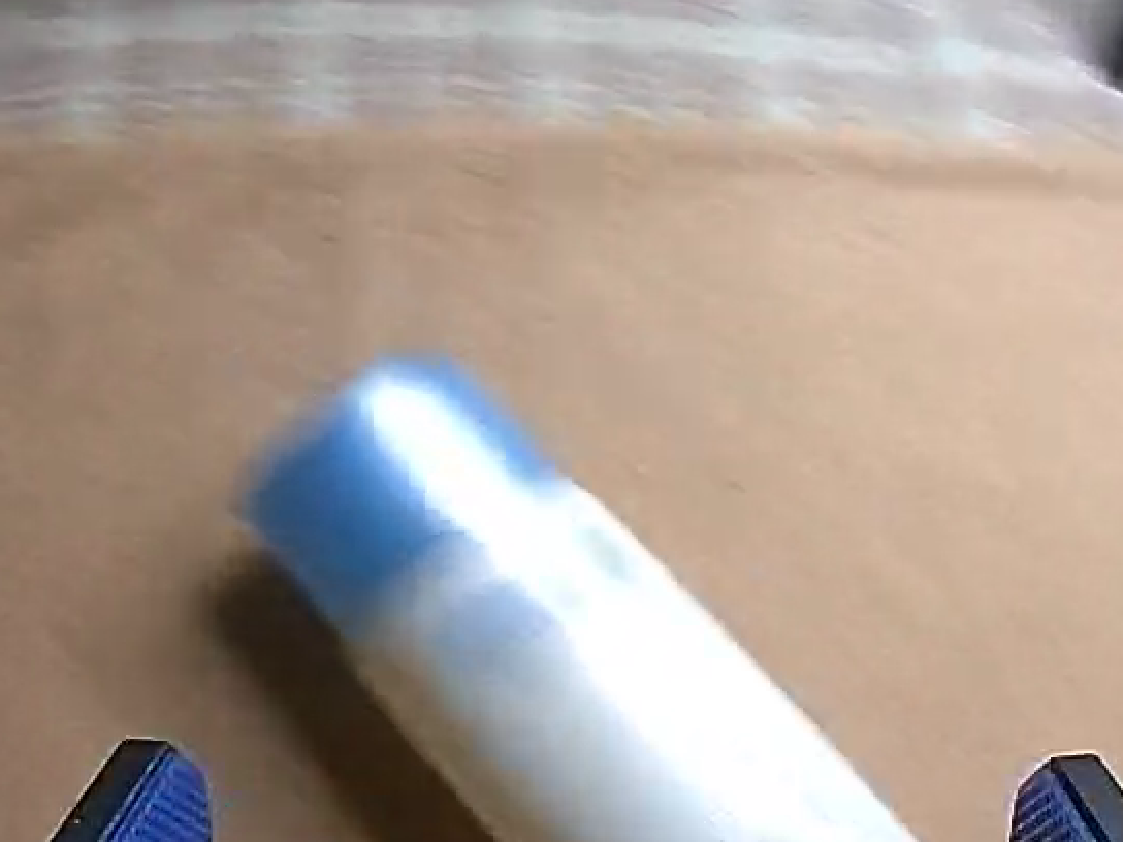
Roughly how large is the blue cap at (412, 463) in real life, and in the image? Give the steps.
Physical size ~ 3.9 cm
Endpoints: (283, 565), (491, 401)
Size in pixels = sqrt((491 - 283)**2 + (565 - 401)**2) = 265 px
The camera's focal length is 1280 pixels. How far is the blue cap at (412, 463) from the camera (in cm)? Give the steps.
Depth = focal length * physical size / size in pixels = 1280 * 3.9 / 265 = 18.8 cm
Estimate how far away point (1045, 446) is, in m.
0.236
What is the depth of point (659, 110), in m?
0.261
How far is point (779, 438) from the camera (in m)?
0.227
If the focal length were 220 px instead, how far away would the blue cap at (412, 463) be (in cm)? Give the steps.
Depth = focal length * physical size / size in pixels = 220 * 3.9 / 265 = 3.2 cm
